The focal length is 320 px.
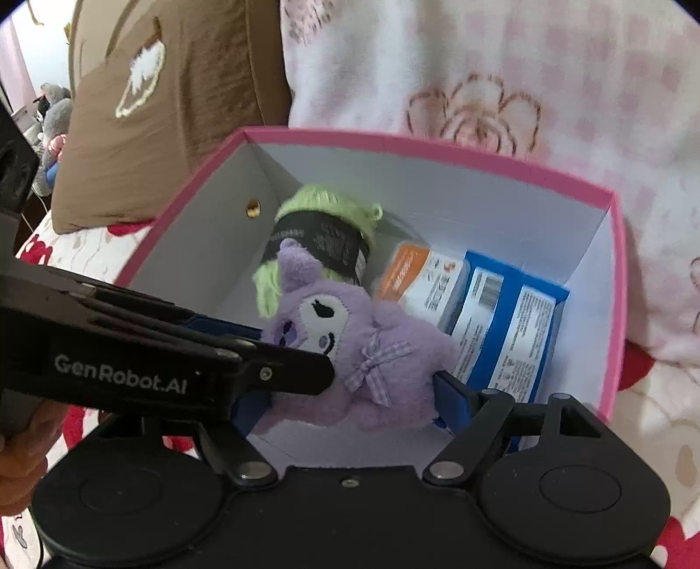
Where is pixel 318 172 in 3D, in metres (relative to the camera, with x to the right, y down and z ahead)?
(-0.024, -0.105, 0.247)

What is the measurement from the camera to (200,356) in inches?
2.92

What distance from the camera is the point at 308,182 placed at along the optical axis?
0.266 metres

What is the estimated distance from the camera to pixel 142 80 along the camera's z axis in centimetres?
27.8

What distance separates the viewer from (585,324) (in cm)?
14.9

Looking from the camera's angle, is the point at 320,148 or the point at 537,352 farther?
the point at 320,148

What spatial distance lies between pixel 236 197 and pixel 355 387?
8.33 inches

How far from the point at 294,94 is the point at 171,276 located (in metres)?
0.204

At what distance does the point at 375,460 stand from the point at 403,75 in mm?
263

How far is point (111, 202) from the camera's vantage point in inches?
15.13

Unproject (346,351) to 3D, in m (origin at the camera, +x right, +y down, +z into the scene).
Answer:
(-0.001, 0.020, 0.136)

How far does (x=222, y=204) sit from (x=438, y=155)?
0.178 metres

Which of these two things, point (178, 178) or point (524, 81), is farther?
point (178, 178)

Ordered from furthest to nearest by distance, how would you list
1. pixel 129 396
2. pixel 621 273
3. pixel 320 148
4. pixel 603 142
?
pixel 320 148, pixel 603 142, pixel 621 273, pixel 129 396

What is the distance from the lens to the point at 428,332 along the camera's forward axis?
0.461ft

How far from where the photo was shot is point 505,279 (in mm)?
210

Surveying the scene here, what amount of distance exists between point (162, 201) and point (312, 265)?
315mm

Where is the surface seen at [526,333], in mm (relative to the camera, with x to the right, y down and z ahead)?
(119, 20, 194)

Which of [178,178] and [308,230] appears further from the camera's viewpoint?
[178,178]

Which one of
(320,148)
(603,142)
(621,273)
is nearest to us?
(621,273)

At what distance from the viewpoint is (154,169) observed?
1.067 ft

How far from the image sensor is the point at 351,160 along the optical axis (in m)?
0.219

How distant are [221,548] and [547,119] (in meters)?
0.245
